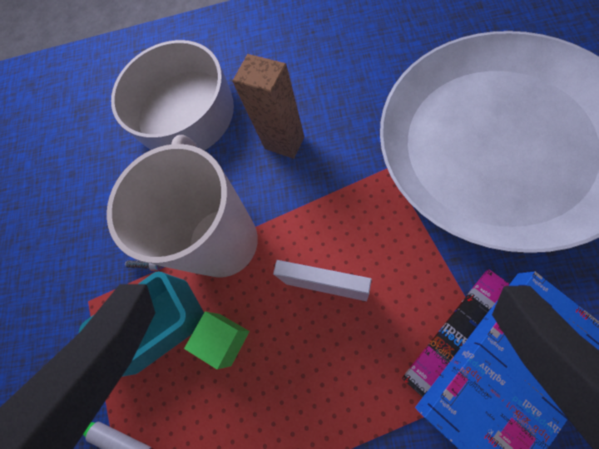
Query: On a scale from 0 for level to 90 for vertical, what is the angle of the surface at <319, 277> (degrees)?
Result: 1°
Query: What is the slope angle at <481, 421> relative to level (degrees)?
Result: 10°
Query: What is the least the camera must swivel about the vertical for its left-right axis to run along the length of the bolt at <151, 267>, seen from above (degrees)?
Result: 3°
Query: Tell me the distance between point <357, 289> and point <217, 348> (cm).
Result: 12.5 cm
